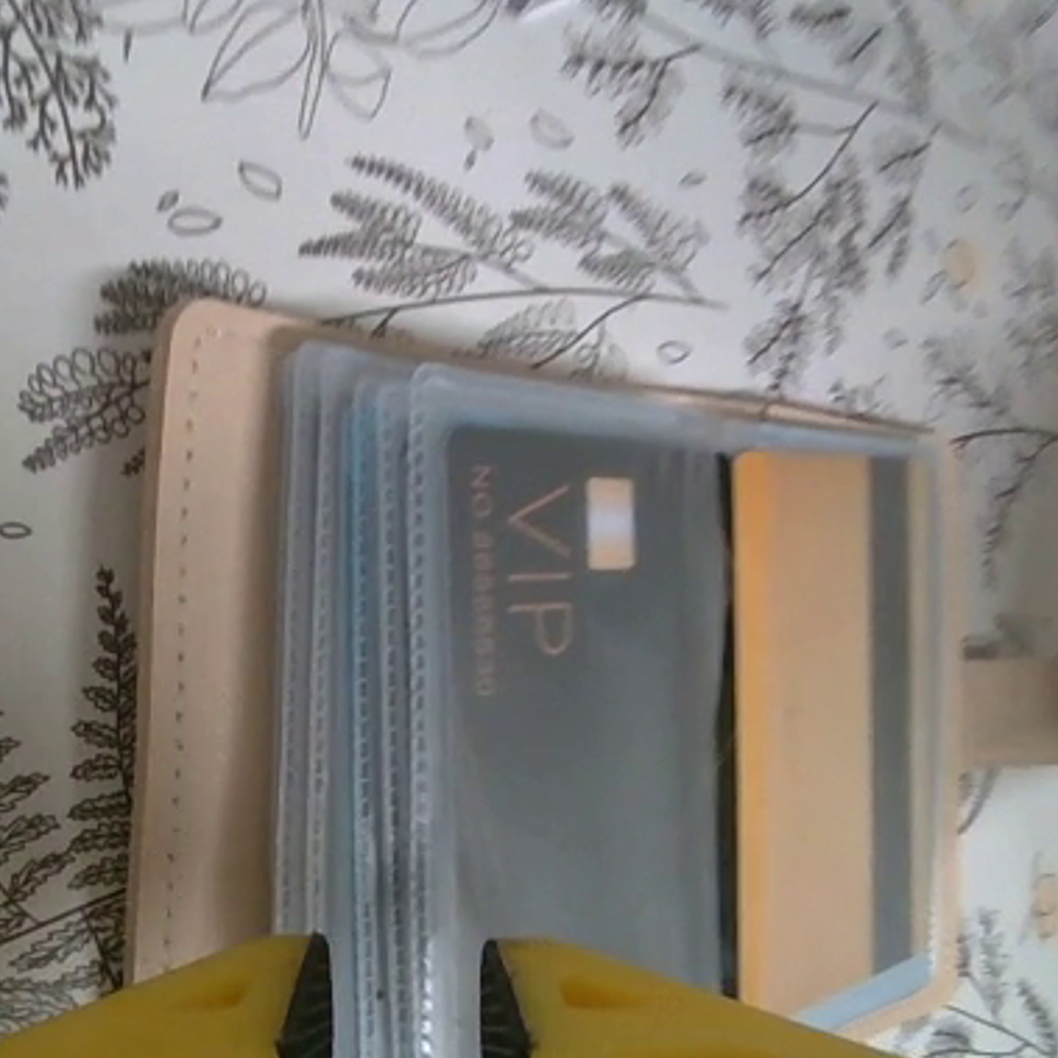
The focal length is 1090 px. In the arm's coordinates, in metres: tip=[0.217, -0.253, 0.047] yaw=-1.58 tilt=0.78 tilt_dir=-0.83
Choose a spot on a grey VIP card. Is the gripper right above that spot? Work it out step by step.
Grey VIP card: pixel (559, 671)
Going straight down, the gripper lands at: (245, 916)
Offset right in the image ≈ 0.034 m
Offset up in the image ≈ 0.026 m
Image right, in the arm's axes = (cos(yaw), sin(yaw)) = (cos(-1.58), sin(-1.58)) = (-0.009, -1.000)
Image up, in the arm's axes = (-sin(yaw), cos(yaw)) = (1.000, -0.009)
Move = offset right × image right + offset up × image up = 0.034 × (-0.009, -1.000) + 0.026 × (1.000, -0.009) = (0.026, -0.034) m
Target = tip + move = (0.217, -0.253) + (0.026, -0.034) = (0.243, -0.287) m
Distance to move = √(0.026² + (-0.034)²) = 0.043 m
Lined up (within 0.02 m)? 0.043 ≥ 0.02, so no
